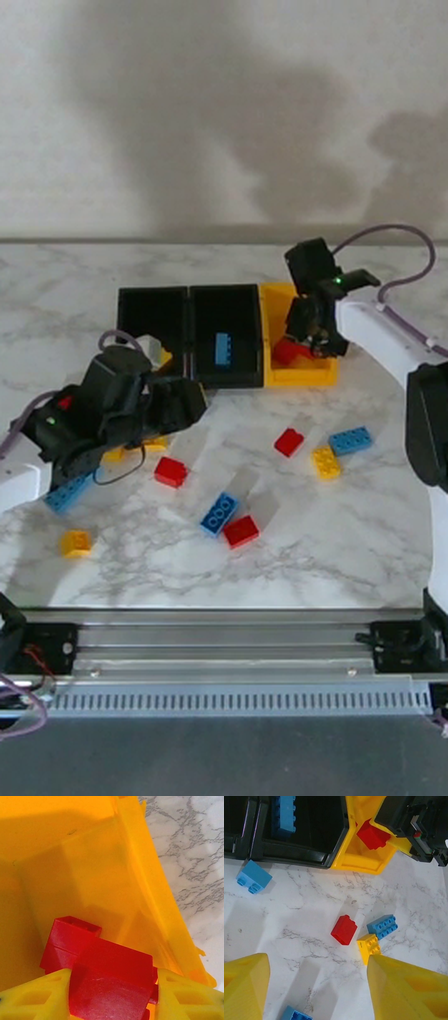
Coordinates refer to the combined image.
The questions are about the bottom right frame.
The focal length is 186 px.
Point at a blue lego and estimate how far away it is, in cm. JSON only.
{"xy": [283, 812], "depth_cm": 24.1}
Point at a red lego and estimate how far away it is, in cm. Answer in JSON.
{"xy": [344, 929], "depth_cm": 29.7}
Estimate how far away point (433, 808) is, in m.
0.199
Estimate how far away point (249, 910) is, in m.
0.233
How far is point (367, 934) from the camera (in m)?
0.348
